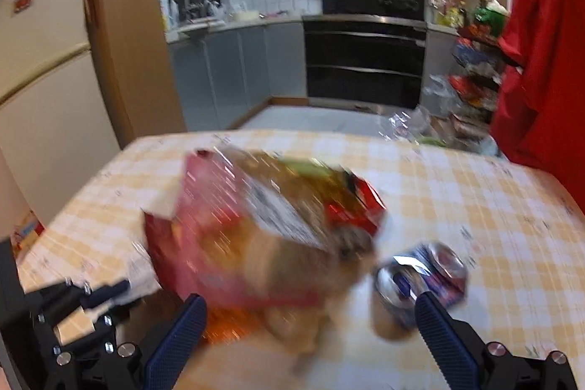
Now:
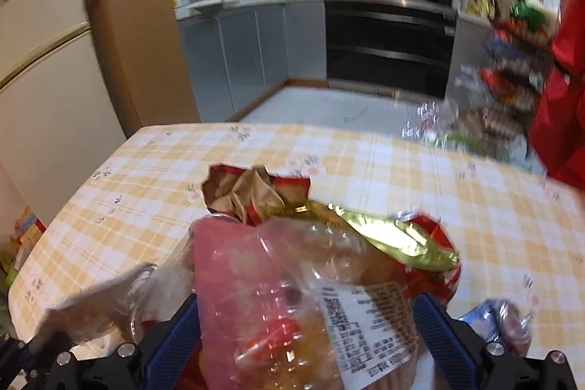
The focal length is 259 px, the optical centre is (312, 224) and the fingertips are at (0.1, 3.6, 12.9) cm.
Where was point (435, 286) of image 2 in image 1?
[360, 222]
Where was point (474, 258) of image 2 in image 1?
[410, 215]
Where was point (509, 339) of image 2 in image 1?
[442, 272]
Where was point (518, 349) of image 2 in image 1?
[453, 283]
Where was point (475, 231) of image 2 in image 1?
[414, 196]
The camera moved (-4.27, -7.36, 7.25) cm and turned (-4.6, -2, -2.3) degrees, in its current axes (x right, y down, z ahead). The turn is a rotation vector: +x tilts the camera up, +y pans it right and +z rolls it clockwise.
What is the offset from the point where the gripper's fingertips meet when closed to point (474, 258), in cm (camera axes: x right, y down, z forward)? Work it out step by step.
In image 1: (410, 215)
Lens distortion: too large to triangulate
Depth by eye ≈ 26.1 cm
Right of the camera ≈ 19.1 cm
Down from the camera ≈ 4.0 cm
Offset = (right, down, depth) - fingertips = (19.1, 4.0, 26.1) - (0.1, 3.6, 12.9) = (19.0, 0.4, 13.2) cm
Would the fingertips close on that exact spot? no
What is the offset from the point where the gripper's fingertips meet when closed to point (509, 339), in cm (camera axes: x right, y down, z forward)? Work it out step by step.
In image 1: (442, 272)
Lens distortion: too large to triangulate
Depth by eye ≈ 17.6 cm
Right of the camera ≈ 19.0 cm
Down from the camera ≈ 11.1 cm
Offset = (right, down, depth) - fingertips = (19.0, 11.1, 17.6) - (0.1, 3.6, 12.9) = (18.9, 7.5, 4.7) cm
Would the fingertips close on that exact spot? no
